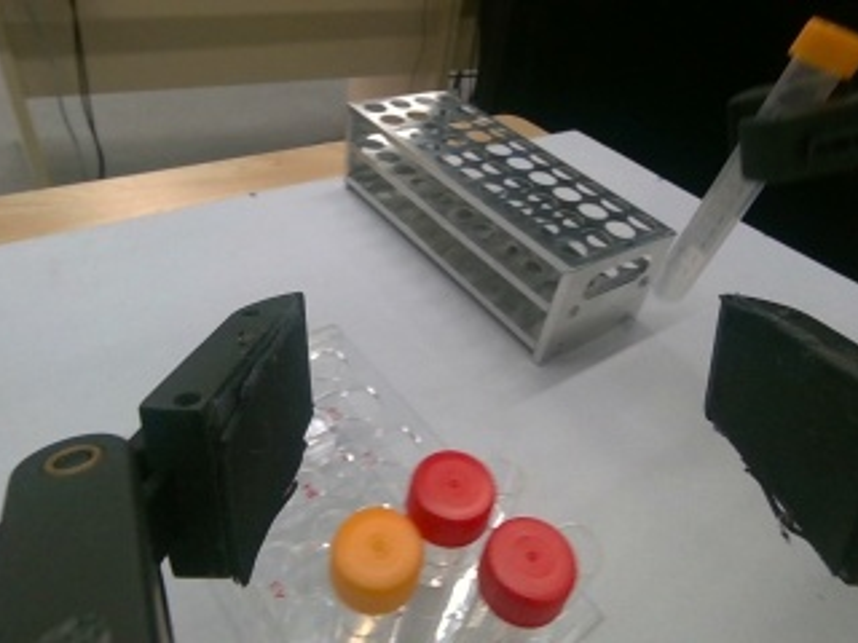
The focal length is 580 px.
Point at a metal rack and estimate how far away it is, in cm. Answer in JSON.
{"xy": [513, 229], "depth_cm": 34.5}
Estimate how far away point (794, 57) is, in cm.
18.6
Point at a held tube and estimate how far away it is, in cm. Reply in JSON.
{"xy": [717, 218], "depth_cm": 21.3}
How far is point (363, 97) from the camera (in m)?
2.388
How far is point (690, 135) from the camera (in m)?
1.182
